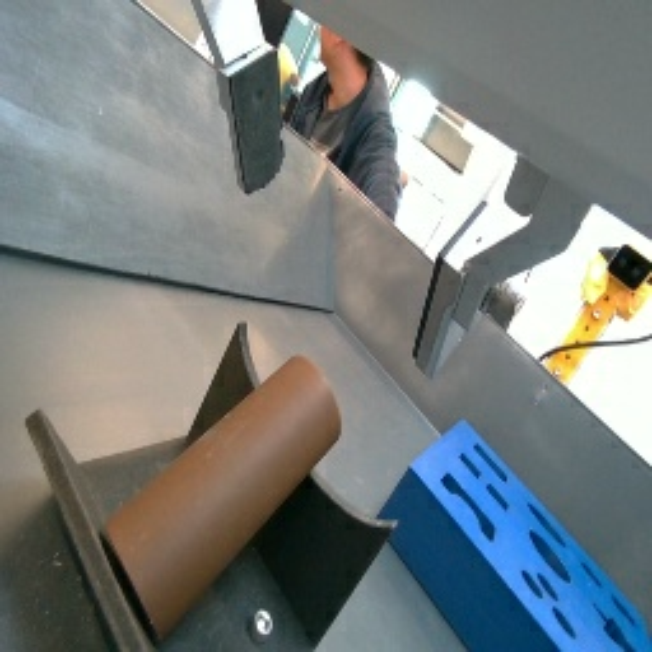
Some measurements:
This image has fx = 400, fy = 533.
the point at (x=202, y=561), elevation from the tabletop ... 4.6 cm
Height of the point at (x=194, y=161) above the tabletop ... 7.6 cm
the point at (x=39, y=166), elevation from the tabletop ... 4.1 cm
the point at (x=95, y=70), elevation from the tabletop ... 9.6 cm
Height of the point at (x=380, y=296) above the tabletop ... 6.3 cm
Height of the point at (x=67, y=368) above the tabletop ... 0.0 cm
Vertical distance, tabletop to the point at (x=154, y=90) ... 10.4 cm
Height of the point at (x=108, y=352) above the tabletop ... 0.0 cm
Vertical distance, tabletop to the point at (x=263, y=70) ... 16.9 cm
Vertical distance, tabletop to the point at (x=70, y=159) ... 4.9 cm
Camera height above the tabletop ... 16.5 cm
